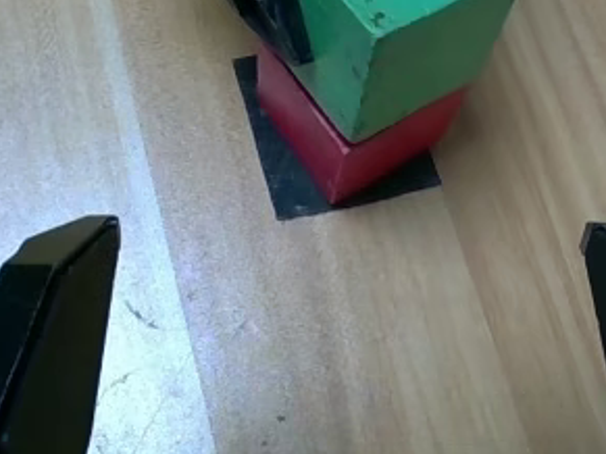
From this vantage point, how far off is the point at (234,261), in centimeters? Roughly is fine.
22cm
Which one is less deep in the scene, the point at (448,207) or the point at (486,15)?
the point at (486,15)
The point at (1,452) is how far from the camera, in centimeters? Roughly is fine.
8cm
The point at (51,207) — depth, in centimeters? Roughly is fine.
23cm
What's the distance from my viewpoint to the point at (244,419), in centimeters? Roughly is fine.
21cm
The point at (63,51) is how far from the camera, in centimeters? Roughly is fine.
24cm
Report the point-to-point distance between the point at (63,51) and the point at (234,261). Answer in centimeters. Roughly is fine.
8cm
